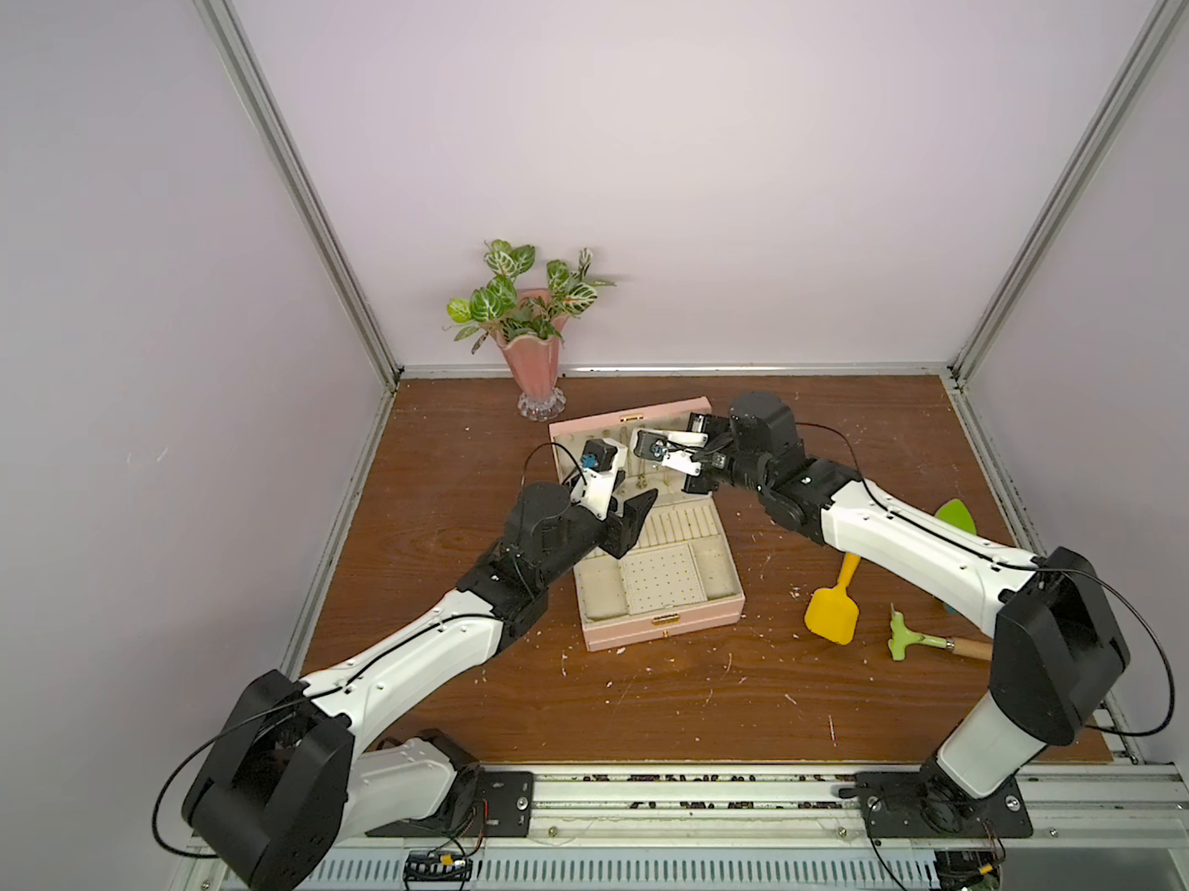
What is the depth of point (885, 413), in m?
1.173
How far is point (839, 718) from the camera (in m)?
0.820
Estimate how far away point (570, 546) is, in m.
0.685
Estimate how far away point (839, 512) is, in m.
0.582
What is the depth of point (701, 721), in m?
0.813
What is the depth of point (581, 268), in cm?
98.6
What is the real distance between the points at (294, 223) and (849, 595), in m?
1.052
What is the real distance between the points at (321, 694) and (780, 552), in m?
0.700
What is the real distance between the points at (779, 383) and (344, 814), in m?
0.995
